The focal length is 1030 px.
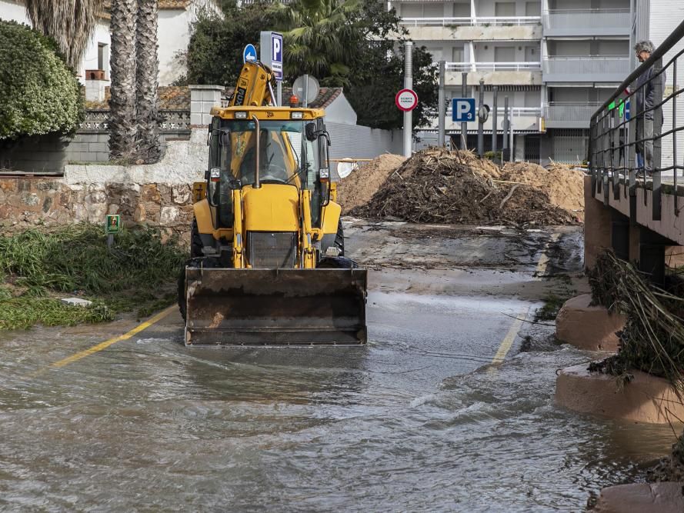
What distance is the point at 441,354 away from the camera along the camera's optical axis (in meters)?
11.4

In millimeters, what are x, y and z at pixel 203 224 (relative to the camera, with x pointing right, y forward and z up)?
(-1805, 13385, 421)

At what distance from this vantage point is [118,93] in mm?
21542

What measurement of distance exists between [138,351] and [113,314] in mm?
2404

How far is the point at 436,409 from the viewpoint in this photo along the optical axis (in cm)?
872

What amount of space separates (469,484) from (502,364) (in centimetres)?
399

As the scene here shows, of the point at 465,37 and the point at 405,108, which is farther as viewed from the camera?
the point at 465,37

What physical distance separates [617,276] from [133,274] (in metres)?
8.73

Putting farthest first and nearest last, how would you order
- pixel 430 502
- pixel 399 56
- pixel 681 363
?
pixel 399 56 > pixel 681 363 > pixel 430 502

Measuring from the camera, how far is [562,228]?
79.6 ft

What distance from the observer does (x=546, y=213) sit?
1002 inches

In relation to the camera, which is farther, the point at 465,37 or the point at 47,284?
the point at 465,37

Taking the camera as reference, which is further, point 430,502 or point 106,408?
point 106,408

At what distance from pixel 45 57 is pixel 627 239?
59.5 ft

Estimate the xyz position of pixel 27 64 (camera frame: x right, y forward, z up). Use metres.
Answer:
(-7.51, 24.54, 4.57)

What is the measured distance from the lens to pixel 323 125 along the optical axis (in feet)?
42.2

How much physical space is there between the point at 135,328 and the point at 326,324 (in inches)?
106

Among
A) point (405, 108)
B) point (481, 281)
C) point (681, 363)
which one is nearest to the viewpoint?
point (681, 363)

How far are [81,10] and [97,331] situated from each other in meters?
16.4

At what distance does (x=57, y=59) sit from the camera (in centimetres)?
2560

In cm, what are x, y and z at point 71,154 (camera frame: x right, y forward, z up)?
(-698, 2657, 265)

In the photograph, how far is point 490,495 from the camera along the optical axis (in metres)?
6.49

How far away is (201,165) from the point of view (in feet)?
62.9
